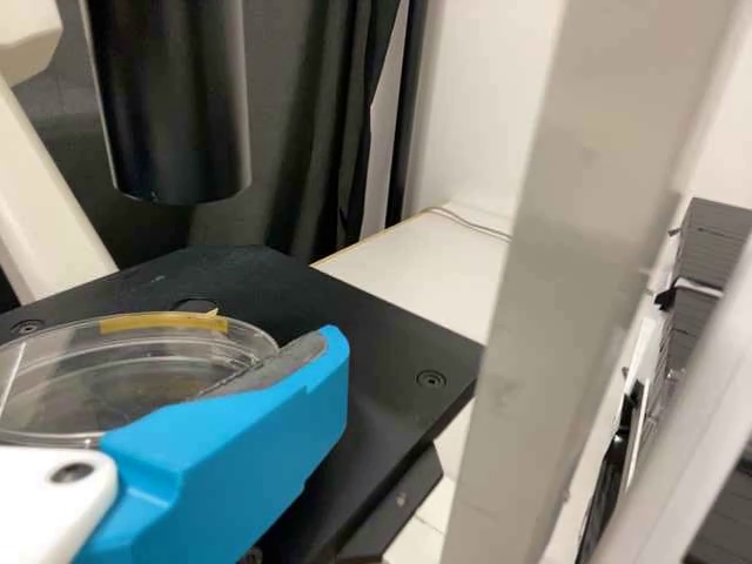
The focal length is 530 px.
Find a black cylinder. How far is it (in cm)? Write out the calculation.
Pixel: (169, 105)
Edge pixels: (100, 105), (247, 97)
Span in pixels = sqrt((247 - 100)**2 + (105 - 97)**2) = 147 px
True span ~ 4.2 cm
Depth = focal length * true span / span in pixels = 530 * 4.2 / 147 = 15.1 cm
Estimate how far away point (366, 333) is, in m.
0.243
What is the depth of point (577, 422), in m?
0.110
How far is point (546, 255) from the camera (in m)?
0.100
